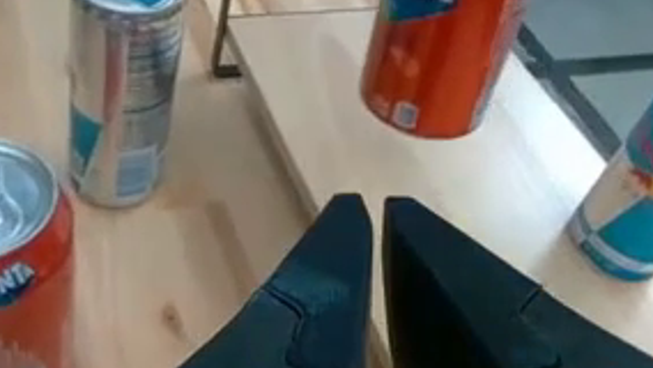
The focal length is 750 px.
When pixel (610, 118) and pixel (180, 233) are compared by camera distance, the farther is pixel (610, 118).
The camera depth at pixel (346, 141) is forty-three centimetres.
Between pixel (346, 141) and pixel (615, 12), the distance is two hundred thirty-two centimetres.
The estimated depth of pixel (502, 93) from the camera is forty-nine centimetres.
